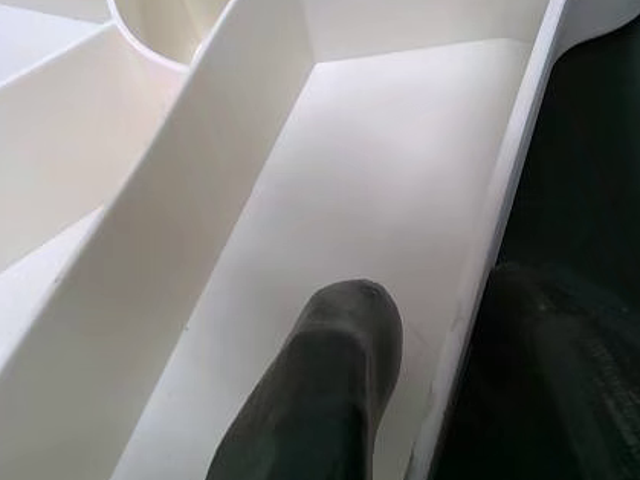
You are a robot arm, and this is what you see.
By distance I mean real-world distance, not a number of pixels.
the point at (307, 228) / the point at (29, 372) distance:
6.5cm
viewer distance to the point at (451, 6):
15.7cm
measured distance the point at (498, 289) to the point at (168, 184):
7.1cm
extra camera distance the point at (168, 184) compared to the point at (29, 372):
2.6cm
